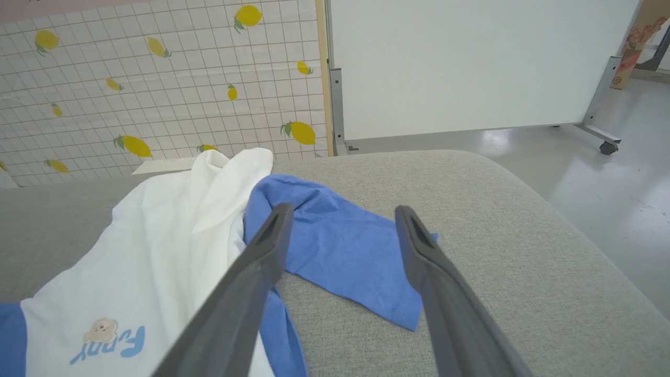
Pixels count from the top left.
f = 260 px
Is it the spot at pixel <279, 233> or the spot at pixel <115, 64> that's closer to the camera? the spot at pixel <279, 233>
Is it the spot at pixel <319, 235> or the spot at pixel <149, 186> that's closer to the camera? the spot at pixel <319, 235>
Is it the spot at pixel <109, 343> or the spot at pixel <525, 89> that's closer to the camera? the spot at pixel <109, 343>
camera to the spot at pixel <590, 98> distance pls ~42.4 in
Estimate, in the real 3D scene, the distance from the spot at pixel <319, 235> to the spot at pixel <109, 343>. ~7.6 in
